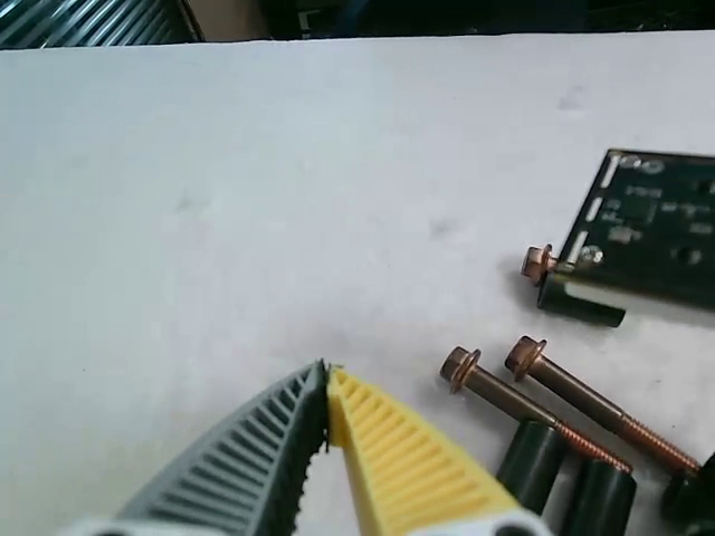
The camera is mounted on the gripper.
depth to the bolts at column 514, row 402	191 millimeters
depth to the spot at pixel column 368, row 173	301 millimeters
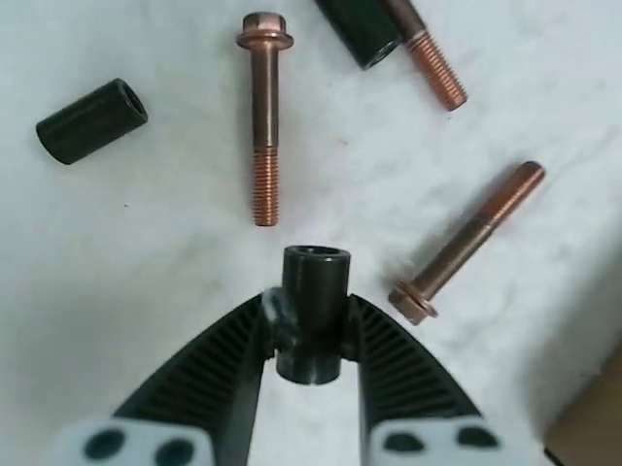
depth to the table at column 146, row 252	169 millimeters
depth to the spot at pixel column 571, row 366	173 millimeters
